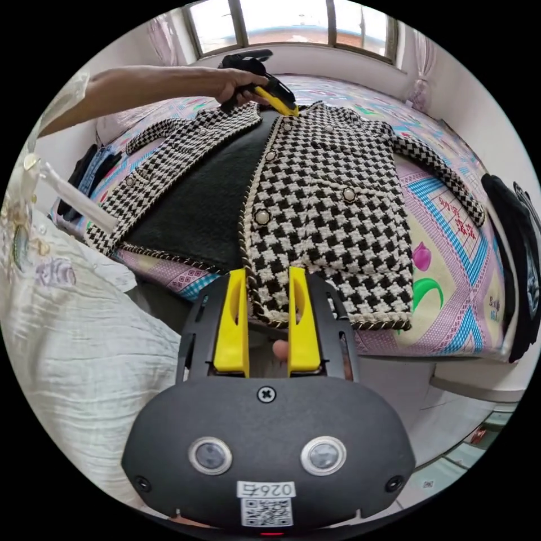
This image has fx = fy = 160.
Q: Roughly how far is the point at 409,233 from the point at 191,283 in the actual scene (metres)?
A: The distance is about 0.313 m.
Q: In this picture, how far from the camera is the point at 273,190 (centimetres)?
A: Maybe 21.3 cm.
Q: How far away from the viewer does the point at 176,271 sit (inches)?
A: It's 8.2 in away.
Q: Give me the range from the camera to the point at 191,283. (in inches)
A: Depth: 8.0 in.
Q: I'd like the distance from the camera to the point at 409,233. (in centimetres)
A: Depth: 17.1 cm.
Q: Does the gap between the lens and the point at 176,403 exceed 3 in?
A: no
